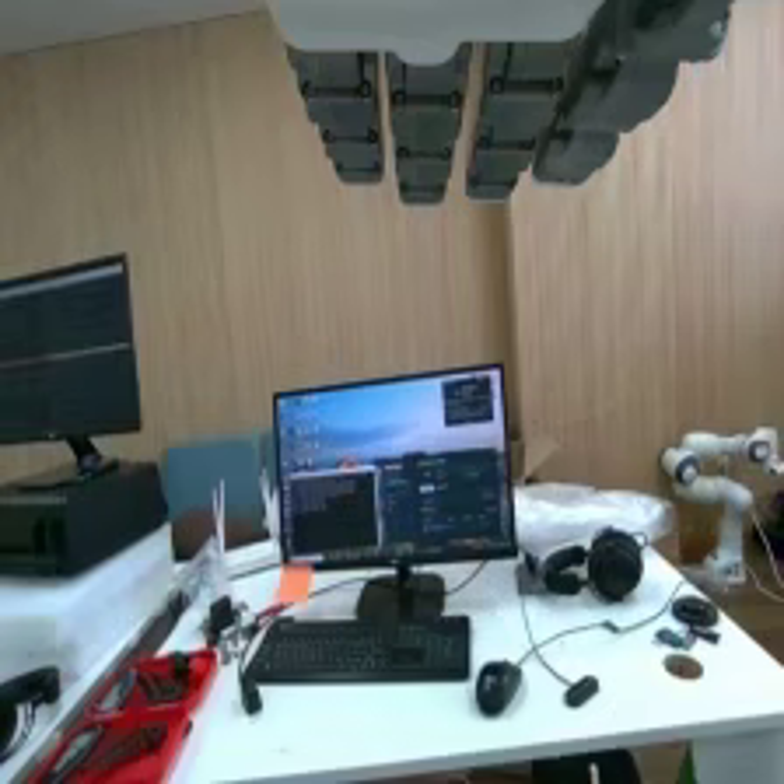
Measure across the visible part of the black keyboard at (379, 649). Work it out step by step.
Physical size: about 42.6 cm
Endpoints: (260, 649), (467, 649)
Apparent size = 467 - 260 = 207 px
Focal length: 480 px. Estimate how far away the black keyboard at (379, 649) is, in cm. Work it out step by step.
Depth = focal length * physical size / apparent size = 480 * 42.6 / 207 = 98.8 cm
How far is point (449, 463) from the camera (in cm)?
107.3
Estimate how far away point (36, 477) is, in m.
1.279
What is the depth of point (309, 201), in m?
2.756
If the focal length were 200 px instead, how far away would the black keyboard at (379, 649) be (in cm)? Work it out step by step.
Depth = focal length * physical size / apparent size = 200 * 42.6 / 207 = 41.2 cm
